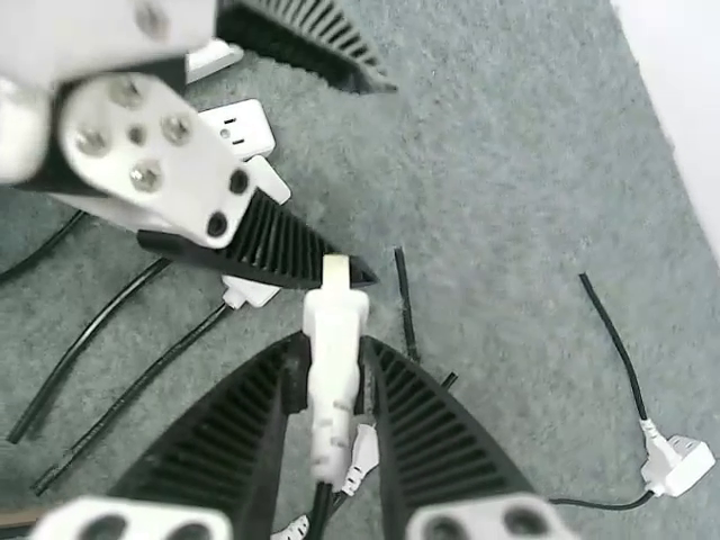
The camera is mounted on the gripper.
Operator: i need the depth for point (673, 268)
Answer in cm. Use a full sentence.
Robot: The depth of point (673, 268) is 42.7cm.
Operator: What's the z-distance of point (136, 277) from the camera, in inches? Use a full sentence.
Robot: Point (136, 277) is at a depth of 10.6in.
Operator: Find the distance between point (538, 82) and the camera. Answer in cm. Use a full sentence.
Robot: Relative to the camera, point (538, 82) sits at a depth of 38.0cm.
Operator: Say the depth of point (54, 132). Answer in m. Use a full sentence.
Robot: Looking through the camera, point (54, 132) is about 0.095m away.
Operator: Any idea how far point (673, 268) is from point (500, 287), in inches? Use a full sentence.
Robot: As the crow flies, point (673, 268) to point (500, 287) is 6.9in.
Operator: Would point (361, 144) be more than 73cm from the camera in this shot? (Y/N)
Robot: N
